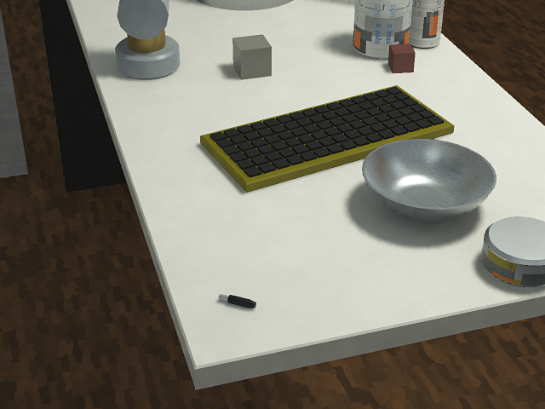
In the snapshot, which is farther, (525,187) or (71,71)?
(71,71)

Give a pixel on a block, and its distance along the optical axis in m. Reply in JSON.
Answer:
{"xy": [252, 56], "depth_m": 1.354}

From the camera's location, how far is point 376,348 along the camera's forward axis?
0.935 metres

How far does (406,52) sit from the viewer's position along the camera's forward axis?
1.372 m

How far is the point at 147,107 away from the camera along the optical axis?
1299mm

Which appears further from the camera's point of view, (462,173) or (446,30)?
(446,30)

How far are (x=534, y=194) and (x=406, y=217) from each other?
173 millimetres

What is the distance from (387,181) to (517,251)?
0.670 ft

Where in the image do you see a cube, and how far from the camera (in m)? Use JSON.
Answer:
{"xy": [401, 58], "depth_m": 1.374}

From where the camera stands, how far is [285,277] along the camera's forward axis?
990 mm

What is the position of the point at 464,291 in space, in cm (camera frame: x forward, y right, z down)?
(97.0, 19.5, 8.9)

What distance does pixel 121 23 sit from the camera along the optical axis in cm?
132.3

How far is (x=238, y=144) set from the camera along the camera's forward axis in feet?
3.880

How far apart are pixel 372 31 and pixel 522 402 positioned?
3.619ft

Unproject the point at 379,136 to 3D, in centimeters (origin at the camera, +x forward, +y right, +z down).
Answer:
(119.9, 13.4, -8.5)

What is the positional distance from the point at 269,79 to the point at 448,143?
336 millimetres

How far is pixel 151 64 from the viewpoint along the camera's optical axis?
1352 millimetres

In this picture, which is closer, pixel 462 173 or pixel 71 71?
pixel 462 173

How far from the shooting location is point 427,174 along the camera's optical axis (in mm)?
1136
